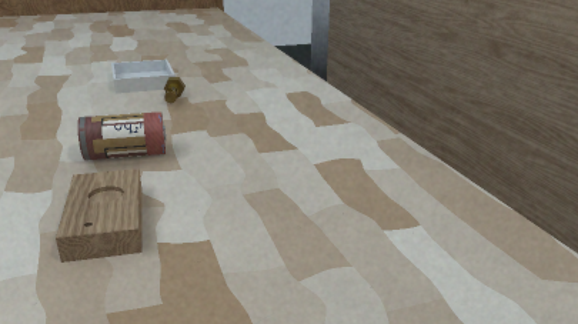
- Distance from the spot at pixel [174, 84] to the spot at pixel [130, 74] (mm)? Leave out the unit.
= 108
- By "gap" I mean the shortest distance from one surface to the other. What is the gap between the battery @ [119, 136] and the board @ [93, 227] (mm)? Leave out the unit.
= 46
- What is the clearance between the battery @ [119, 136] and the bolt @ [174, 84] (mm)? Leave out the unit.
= 99
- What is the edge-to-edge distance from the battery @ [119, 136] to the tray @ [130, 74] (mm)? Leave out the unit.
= 156
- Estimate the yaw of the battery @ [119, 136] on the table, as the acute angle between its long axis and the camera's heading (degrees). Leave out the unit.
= 77
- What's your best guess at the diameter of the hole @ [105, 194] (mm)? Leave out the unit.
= 21
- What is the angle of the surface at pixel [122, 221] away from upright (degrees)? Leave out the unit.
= 89
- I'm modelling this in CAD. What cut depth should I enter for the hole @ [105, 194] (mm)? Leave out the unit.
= 3
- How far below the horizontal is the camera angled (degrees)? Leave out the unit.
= 24
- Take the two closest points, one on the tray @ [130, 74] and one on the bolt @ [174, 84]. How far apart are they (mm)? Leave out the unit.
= 19
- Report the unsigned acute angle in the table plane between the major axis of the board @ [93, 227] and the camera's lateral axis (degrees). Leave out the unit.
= 76
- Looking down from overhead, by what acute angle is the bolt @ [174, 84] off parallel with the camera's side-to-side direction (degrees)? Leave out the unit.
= 86
